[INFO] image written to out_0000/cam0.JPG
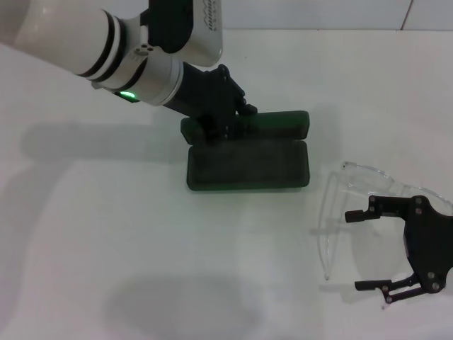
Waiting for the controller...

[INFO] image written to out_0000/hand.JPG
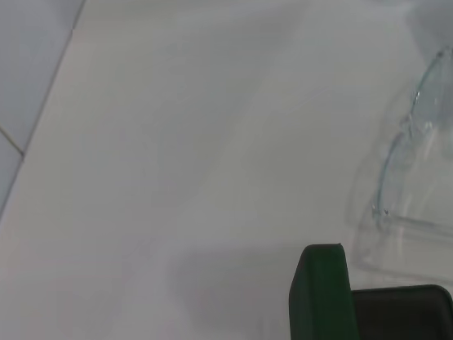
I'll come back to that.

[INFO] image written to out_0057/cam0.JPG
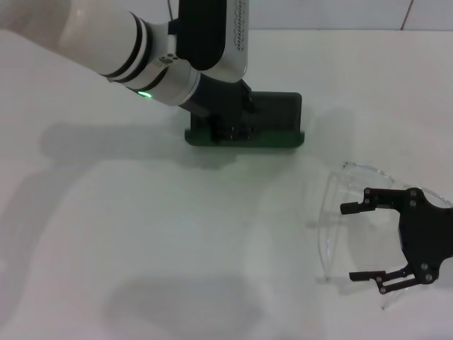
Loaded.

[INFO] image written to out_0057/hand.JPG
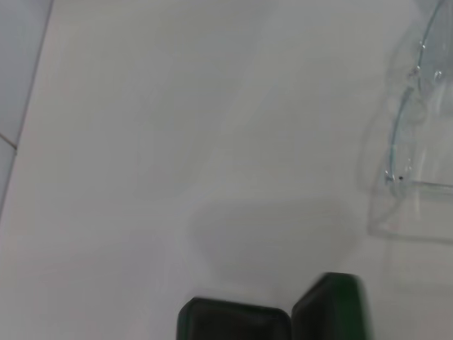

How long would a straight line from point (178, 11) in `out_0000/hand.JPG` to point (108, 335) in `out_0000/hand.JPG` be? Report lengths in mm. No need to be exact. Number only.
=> 367
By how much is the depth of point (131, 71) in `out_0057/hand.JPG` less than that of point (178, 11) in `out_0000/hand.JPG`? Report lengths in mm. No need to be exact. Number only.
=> 100
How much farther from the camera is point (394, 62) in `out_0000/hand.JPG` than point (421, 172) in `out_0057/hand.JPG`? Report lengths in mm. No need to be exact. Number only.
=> 111
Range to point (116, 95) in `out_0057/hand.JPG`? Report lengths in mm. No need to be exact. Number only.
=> 448
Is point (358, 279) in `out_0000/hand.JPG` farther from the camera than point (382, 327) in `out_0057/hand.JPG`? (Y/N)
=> Y
